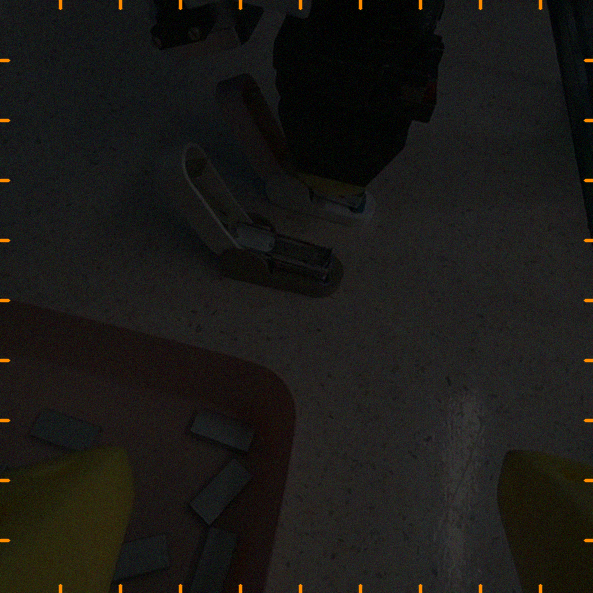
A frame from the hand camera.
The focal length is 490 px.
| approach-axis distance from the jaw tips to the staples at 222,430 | 9.6 cm |
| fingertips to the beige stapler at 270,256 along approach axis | 16.6 cm |
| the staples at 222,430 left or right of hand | left |
